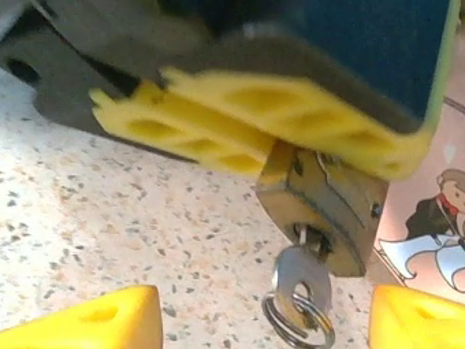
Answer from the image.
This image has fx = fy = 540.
Question: Sideways direction to move the gripper away from the brass padlock @ [331, 207]? Return JSON.
Answer: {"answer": "left"}

Question: how far and which way, in camera directions (left/right, up/down, forward/back), is the small grey key @ [300, 278] from the brass padlock @ [331, 207]? (Unit: centimetres) Count right and up and forward as positive. Return JSON.
Answer: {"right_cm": -0.6, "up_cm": -1.2, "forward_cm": -0.3}

